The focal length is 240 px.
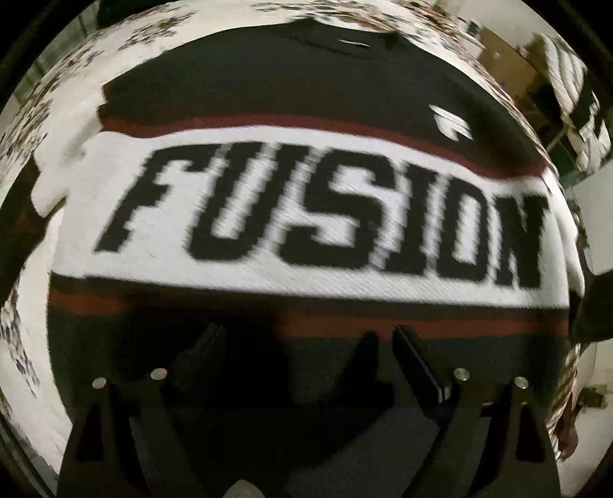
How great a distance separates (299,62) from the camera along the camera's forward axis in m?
0.195

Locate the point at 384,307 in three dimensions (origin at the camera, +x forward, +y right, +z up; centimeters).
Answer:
(13.5, 4.4, -2.7)

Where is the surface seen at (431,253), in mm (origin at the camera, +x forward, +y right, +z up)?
(146, 82, 6)

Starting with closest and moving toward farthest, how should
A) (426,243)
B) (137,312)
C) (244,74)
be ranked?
(137,312)
(426,243)
(244,74)

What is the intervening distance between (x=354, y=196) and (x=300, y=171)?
4.0 centimetres

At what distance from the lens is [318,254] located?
0.456ft

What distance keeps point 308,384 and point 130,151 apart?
0.229 m

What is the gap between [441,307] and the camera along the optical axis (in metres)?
0.138

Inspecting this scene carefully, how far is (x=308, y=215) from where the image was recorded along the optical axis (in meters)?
0.145

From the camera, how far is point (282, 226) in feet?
0.463

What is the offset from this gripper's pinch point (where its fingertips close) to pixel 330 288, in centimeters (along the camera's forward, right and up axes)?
(0.4, 1.2, 2.0)

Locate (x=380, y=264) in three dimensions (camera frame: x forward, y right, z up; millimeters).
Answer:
(141, 43, -1)

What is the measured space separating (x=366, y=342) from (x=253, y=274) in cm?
7.5

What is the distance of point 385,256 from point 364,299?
1.19 inches

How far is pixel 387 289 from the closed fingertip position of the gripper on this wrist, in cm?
5.1

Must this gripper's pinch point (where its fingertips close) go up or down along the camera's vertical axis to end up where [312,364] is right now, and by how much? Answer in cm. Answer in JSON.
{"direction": "down", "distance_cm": 2.2}

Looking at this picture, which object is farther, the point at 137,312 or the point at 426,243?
the point at 426,243

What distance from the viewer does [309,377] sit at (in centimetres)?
12.2

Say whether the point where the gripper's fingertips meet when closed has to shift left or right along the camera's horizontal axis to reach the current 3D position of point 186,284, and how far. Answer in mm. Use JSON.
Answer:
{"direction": "left", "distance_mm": 73}

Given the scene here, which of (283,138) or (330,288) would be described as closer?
(330,288)

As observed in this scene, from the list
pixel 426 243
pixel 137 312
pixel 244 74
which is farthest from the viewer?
pixel 244 74

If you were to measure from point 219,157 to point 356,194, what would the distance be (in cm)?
10.0

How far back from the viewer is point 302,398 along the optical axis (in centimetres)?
11.7

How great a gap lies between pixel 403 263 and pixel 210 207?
0.127m

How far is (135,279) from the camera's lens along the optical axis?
0.409ft

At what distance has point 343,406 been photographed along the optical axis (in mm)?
118

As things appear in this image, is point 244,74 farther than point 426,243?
Yes
